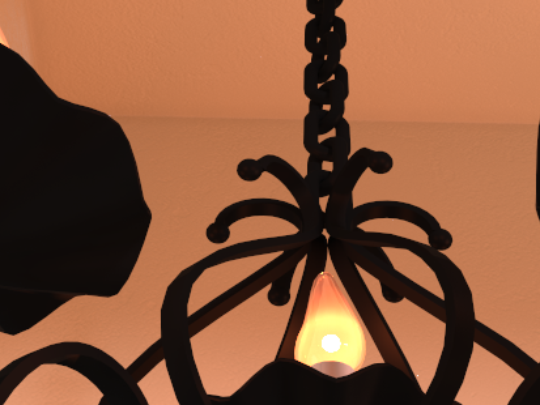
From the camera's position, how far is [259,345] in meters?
1.19

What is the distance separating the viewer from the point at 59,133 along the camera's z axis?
380 mm

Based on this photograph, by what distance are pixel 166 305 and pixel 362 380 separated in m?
0.09

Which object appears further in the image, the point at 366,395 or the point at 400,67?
the point at 400,67

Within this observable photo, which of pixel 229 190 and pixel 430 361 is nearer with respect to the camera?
pixel 430 361

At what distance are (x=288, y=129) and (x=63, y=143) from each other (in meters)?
1.13

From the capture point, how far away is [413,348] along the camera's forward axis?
3.88ft

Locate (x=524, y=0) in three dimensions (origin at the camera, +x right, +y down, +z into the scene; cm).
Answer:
(31, -25, 140)

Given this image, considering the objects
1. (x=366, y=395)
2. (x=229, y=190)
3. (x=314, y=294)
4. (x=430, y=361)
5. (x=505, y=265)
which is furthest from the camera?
(x=229, y=190)

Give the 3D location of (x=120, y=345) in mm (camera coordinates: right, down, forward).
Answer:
(-150, 144, 1187)

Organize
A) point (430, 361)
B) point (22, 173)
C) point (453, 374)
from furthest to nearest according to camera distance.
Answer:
point (430, 361)
point (453, 374)
point (22, 173)

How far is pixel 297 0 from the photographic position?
141 centimetres

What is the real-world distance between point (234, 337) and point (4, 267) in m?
0.81

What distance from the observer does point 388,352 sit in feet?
2.13

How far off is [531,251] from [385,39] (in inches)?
13.0

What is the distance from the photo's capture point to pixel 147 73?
1.49 m

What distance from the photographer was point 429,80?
1.48 m

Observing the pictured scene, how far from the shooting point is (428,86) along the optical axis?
1490 mm

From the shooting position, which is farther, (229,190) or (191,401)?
(229,190)

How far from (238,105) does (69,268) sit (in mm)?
1124

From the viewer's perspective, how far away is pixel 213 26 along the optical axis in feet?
4.73

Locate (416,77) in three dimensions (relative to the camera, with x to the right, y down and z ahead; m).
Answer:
(0.19, -0.16, 1.48)

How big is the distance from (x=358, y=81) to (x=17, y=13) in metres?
0.43
